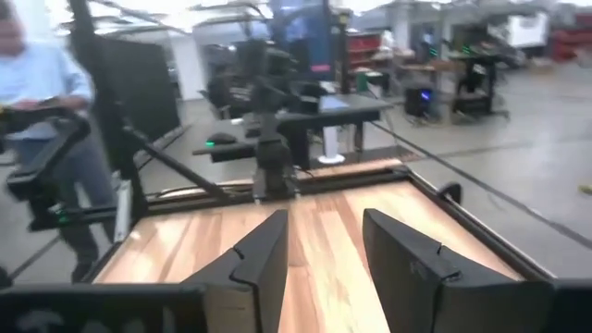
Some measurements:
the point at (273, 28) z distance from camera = 51.2 inches
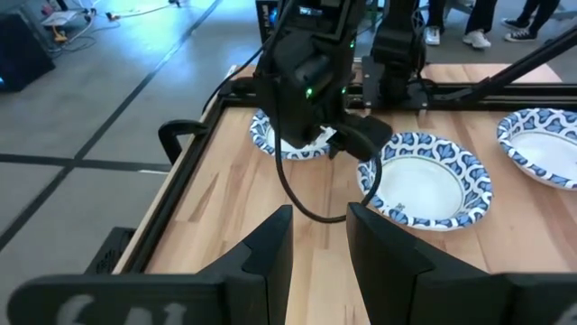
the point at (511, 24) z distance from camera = 100.0 inches
